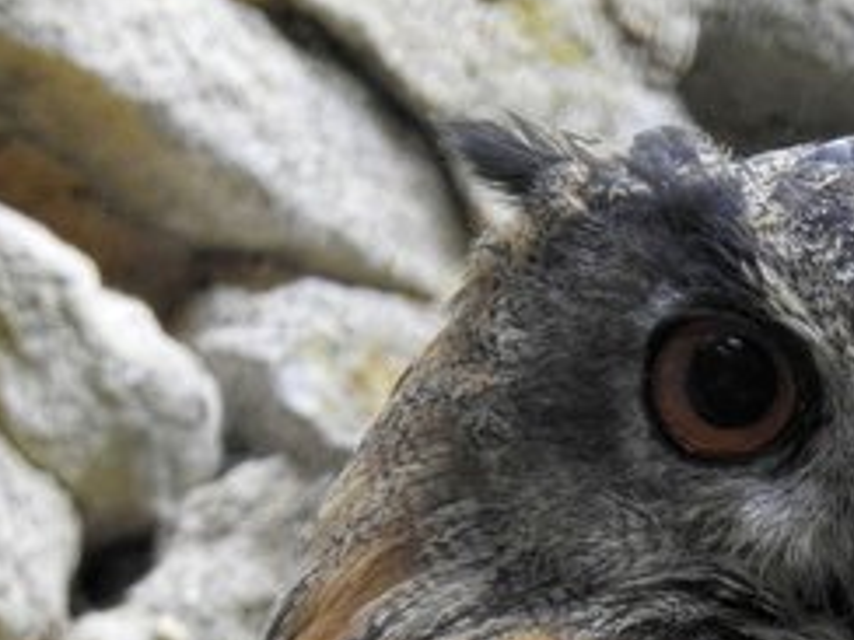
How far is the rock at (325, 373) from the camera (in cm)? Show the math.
Opposite edges: (179, 320), (440, 320)
True size ≈ 5.0 cm
Size in pixels = 440 − 179 = 261 px
Focal length ≈ 7950 px
Depth = focal length × true size / size in pixels = 7950 × 5.0 / 261 = 152.3 cm
